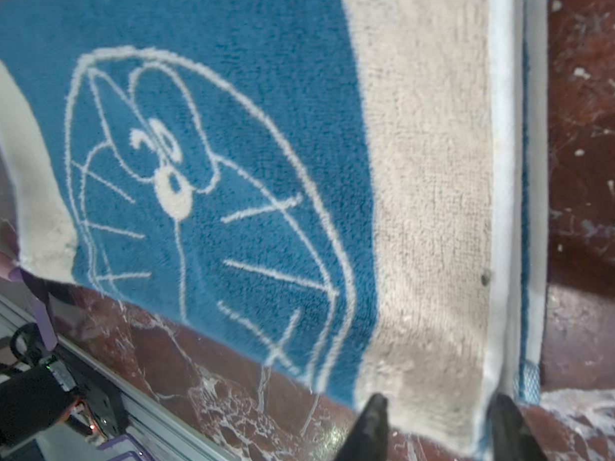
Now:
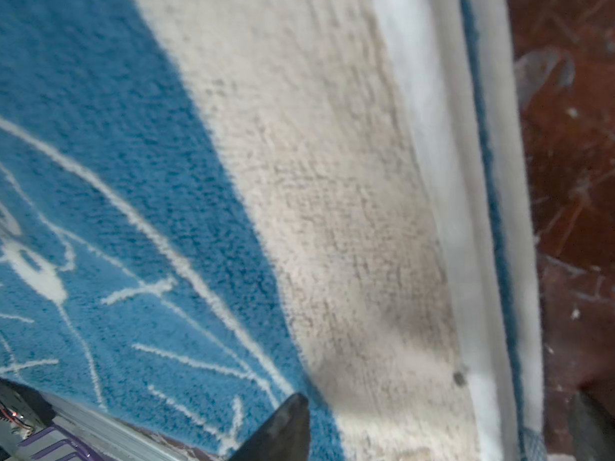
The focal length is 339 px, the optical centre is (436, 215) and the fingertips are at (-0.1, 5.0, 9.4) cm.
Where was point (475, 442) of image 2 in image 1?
[482, 352]
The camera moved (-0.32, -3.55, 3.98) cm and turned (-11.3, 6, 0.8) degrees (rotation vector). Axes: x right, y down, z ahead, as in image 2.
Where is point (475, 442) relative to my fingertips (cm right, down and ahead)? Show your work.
In image 1: (482, 352)
Lens distortion: small
With the camera's turn undone = (482, 352) rotated by (11.3, -6, -0.8) degrees = (446, 278)
Parallax in y = 278 − 442 = -164 px
Pixels from centre = 278 − 215 = 63 px
Depth = (focal length × move down − pixels from centre × move ahead) / parallax = (339 × (-3.55) − 63 × 3.98) / (-164) = (-1203.45 − 250.74) / (-164) = -1454.19 / (-164) = 8.9 cm
Right of the camera ≈ 1.0 cm
Down from the camera ≈ 5.6 cm
From the fingertips = (right, down, depth) − fingertips = (1.0, 5.6, 8.9) − (-0.1, 5.0, 9.4) = (1.1, 0.6, -0.5) cm
If I closed now, would that point be between the fingertips? yes
